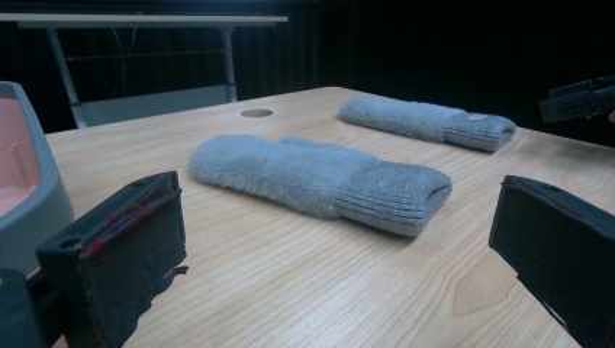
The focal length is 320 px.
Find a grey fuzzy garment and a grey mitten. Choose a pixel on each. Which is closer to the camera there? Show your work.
Grey fuzzy garment: pixel (325, 179), depth ≈ 23.4 cm
Grey mitten: pixel (430, 122), depth ≈ 37.9 cm
Compare the depths: 23.4 < 37.9
Closer: grey fuzzy garment
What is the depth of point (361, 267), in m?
0.187
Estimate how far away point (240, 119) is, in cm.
46.6
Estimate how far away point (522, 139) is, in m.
0.392
